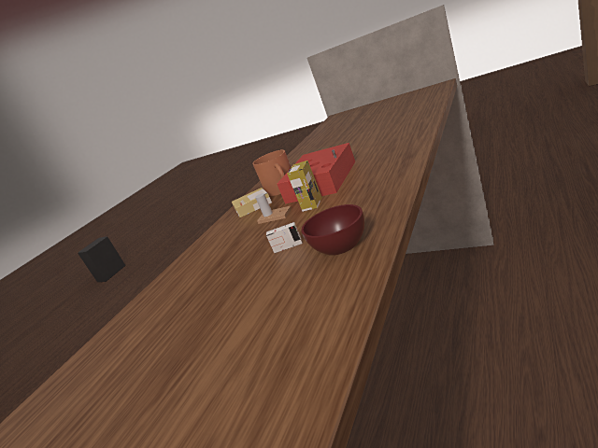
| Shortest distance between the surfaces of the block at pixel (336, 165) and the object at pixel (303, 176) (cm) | 1.2 |
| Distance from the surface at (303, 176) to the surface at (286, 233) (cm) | 16.0 |
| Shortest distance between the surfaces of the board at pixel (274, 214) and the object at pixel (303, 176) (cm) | 3.4 |
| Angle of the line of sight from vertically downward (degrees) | 68 |
